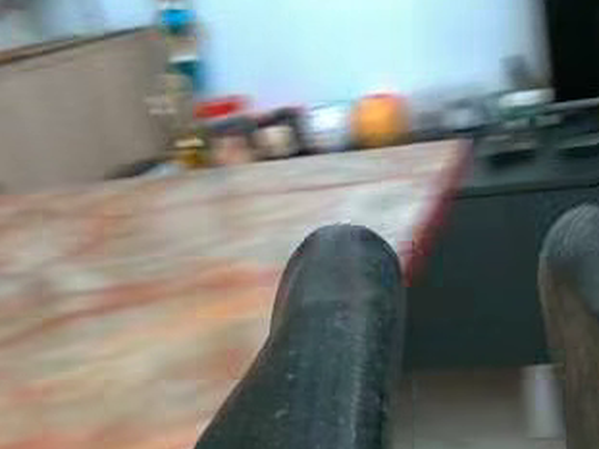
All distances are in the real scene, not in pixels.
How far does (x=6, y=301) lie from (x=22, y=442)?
0.288 m

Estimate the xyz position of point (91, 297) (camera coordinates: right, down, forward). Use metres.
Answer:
(-0.173, 0.061, 0.691)

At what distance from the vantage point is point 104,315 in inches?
25.46

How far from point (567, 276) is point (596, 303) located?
1.4 centimetres

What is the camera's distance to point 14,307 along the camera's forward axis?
2.344ft

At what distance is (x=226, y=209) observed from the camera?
89.1 centimetres

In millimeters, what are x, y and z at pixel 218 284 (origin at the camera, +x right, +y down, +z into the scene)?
(-65, 48, 660)

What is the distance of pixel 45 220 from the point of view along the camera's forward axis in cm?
99.9

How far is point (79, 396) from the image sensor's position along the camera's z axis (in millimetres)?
519

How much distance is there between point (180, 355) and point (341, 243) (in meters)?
0.458

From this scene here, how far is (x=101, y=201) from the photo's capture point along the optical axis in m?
1.028

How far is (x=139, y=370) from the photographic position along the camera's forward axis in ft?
1.749

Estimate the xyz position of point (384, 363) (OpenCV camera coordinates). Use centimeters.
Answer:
(0.8, 1.3, 7.4)

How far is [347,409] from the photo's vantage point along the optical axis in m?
0.066

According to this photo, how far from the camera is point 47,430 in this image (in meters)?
0.485
